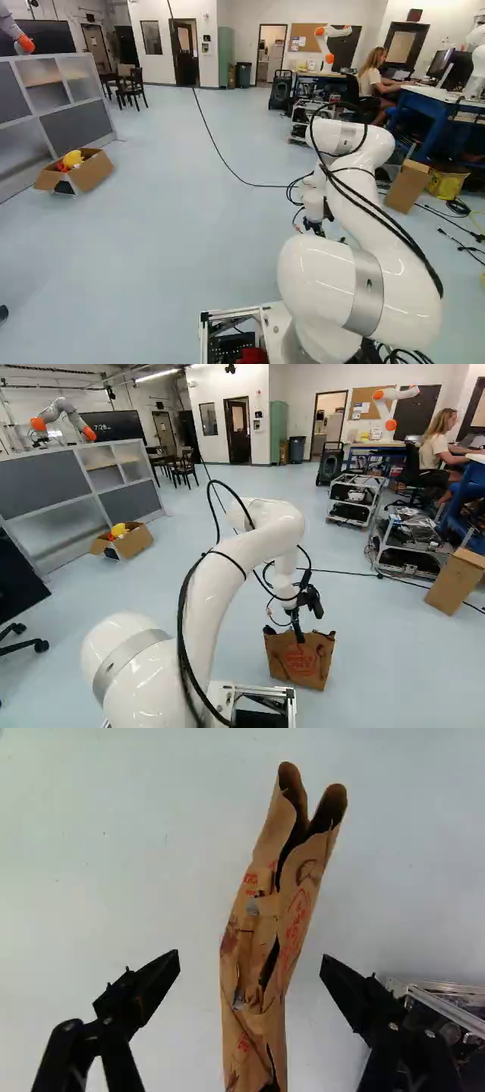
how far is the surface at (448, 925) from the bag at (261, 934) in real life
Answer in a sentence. Measured in 3D, the distance from the bag at (261, 934) to the surface at (448, 925) is 23.9 inches.
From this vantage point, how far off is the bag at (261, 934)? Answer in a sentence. The range from the camera to the bag at (261, 934) is 7.4 inches.
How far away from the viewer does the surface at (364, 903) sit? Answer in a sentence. The camera sees the surface at (364, 903) at a depth of 19.0 inches.
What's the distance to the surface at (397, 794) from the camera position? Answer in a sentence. The camera depth at the surface at (397, 794) is 18.0 inches.
